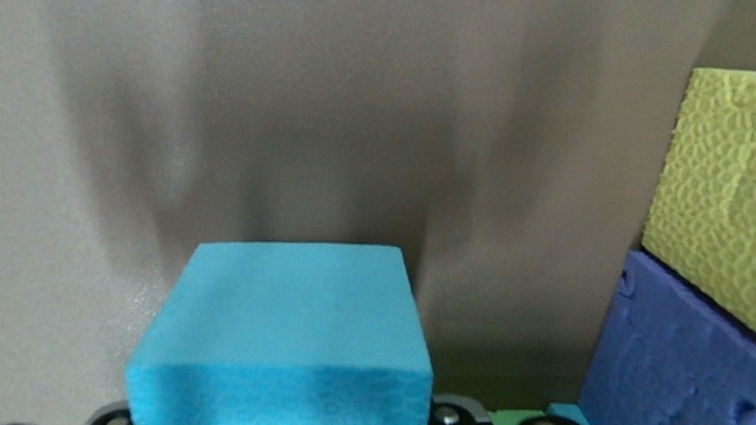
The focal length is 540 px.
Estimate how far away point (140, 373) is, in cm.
10.0
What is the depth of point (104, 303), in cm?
16.2
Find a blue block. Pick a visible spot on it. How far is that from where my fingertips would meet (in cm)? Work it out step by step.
Where the fingertips would meet: at (296, 362), depth ≈ 16.4 cm
Blue block: at (281, 372), depth ≈ 10.0 cm
Ahead = object depth - fingertip depth = 10.0 - 16.4 = -6.4 cm
Right of the fingertips ≈ 0.1 cm
Down from the fingertips ≈ -2.1 cm
Total distance = √(ahead² + right² + down²) = √((-6.4)² + 0.1² + (-2.1)²) = 6.7 cm
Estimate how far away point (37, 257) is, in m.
0.155
